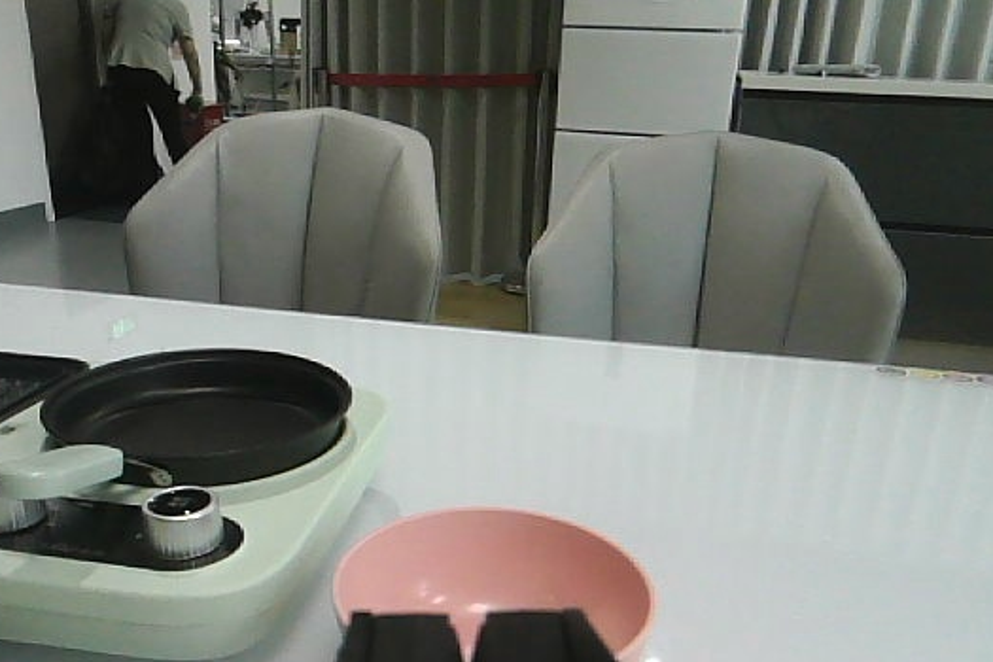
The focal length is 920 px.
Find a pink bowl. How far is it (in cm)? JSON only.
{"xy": [466, 564], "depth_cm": 43.7}
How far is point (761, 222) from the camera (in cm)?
127.0
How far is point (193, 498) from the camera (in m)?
0.402
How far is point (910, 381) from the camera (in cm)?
80.5
